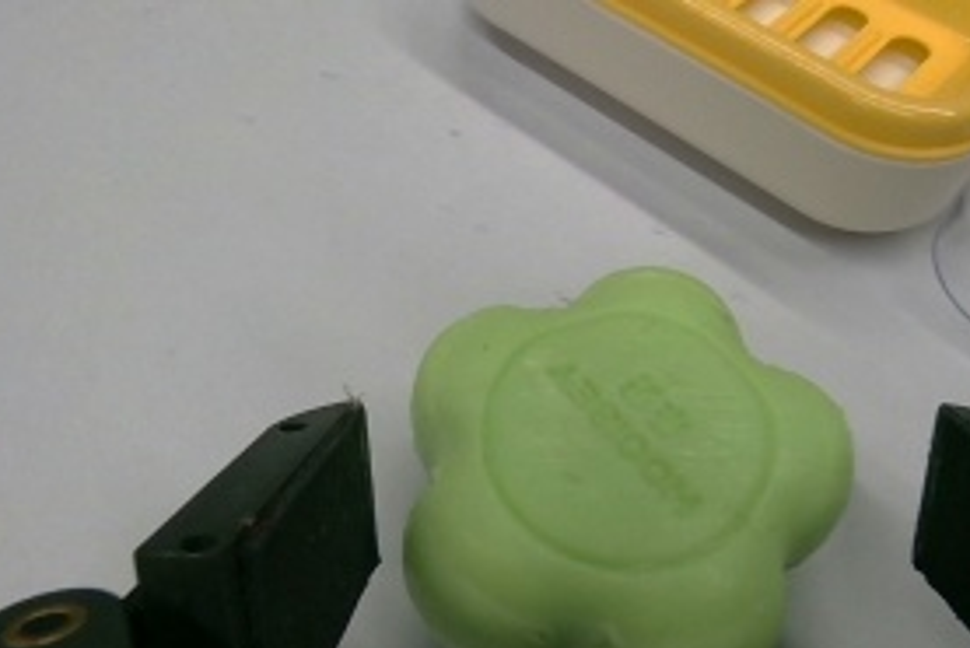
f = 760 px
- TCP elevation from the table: 2.2cm
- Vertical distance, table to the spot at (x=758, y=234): 0.0cm
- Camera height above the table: 12.4cm
